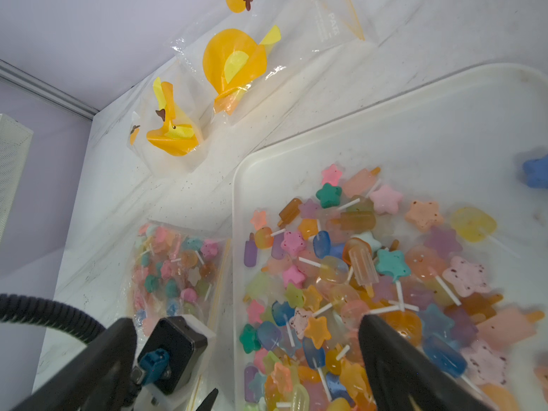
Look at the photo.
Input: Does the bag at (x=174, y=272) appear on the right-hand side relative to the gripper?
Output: No.
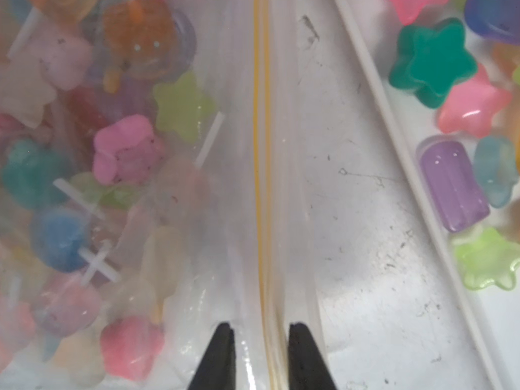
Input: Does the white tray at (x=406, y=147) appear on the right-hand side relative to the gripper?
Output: Yes.
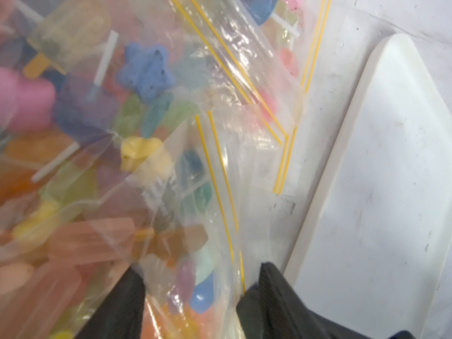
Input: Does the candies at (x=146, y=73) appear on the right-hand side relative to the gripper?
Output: No.
